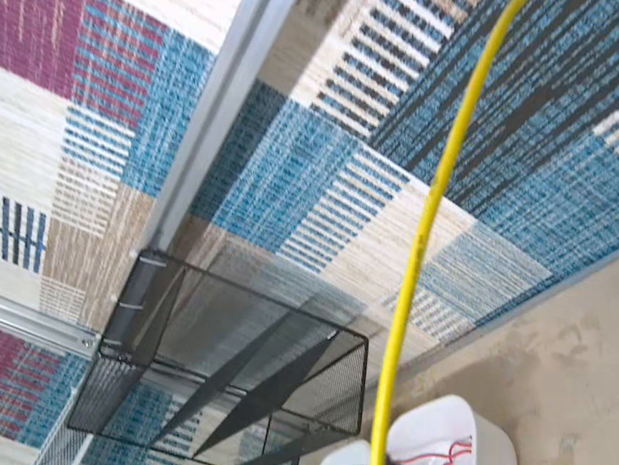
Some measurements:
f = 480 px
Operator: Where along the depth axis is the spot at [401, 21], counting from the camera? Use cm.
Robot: Approximately 36 centimetres.
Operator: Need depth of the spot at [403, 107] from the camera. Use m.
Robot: About 0.42 metres.
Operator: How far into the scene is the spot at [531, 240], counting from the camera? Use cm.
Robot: Approximately 48 centimetres.
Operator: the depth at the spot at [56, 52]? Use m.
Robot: Somewhere near 0.46 metres.
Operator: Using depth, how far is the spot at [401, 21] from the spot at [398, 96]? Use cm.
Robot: Best guess: 6 centimetres.
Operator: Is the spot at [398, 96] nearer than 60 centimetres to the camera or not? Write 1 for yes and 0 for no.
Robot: 1
